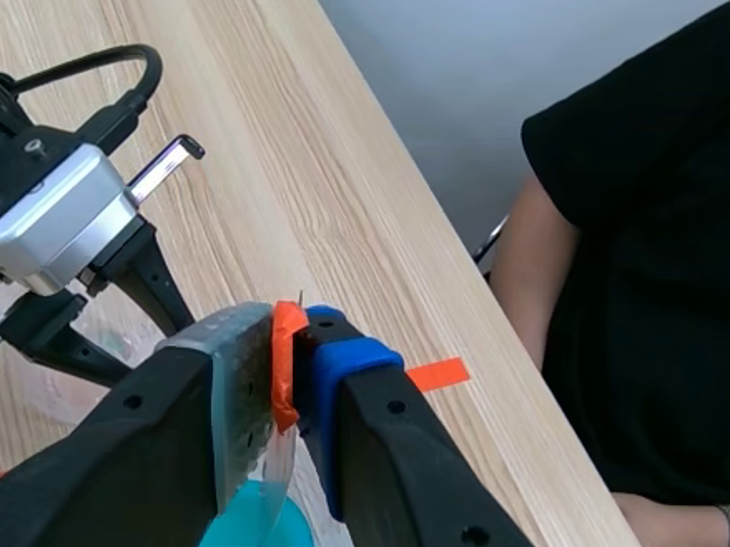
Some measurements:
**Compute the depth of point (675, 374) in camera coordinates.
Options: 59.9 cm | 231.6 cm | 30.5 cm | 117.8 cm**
59.9 cm

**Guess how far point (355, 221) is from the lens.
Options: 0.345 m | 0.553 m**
0.553 m

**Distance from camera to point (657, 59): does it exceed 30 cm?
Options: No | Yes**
Yes

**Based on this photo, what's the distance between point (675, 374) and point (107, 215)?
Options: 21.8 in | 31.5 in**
21.8 in

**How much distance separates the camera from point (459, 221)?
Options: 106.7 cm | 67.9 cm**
106.7 cm

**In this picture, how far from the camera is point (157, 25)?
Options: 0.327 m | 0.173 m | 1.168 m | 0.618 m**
0.618 m

